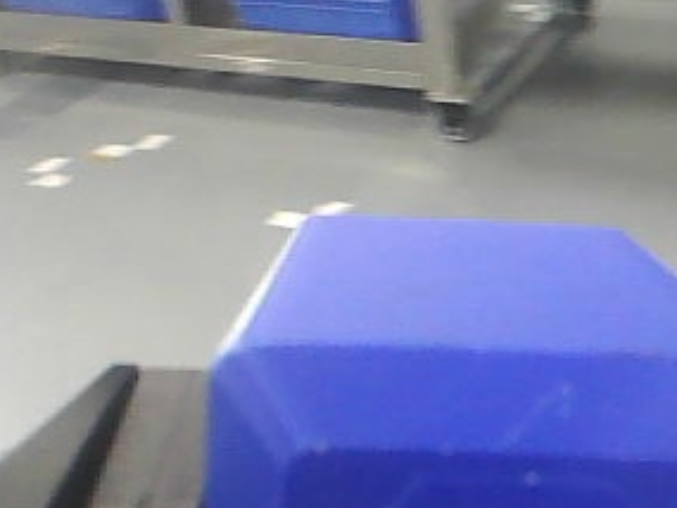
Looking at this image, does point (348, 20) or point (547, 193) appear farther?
point (348, 20)

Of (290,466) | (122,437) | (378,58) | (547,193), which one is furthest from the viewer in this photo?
(378,58)

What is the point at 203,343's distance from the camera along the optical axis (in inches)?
76.30

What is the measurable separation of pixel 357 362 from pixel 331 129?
2.454m

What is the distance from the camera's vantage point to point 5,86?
9.848ft

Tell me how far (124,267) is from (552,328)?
2126 millimetres

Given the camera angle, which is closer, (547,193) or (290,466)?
(290,466)

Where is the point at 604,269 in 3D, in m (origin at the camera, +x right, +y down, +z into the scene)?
(0.024, 0.001, 0.103)

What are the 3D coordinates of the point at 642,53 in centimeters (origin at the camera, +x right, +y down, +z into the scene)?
(68.5, -45.5, 257.7)

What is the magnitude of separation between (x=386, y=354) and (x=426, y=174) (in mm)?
2219

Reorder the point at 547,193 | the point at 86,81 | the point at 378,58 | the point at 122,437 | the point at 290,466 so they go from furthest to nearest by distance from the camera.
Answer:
the point at 86,81, the point at 378,58, the point at 547,193, the point at 122,437, the point at 290,466

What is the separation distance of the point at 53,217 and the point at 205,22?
59.1 centimetres

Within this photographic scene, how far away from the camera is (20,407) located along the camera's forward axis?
187.7 cm

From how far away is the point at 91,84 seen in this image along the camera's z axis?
2935 millimetres

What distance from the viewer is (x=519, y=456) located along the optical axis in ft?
0.256

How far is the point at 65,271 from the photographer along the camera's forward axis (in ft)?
7.198

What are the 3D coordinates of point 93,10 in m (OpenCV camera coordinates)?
(-0.568, -0.572, 2.792)

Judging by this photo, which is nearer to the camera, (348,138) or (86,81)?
(348,138)

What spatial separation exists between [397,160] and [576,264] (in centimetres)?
226.6

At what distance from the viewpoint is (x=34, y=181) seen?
253.2 cm

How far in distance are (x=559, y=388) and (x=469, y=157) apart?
2260 mm

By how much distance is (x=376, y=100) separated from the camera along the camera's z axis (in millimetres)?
2603

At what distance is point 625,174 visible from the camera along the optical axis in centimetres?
216.2
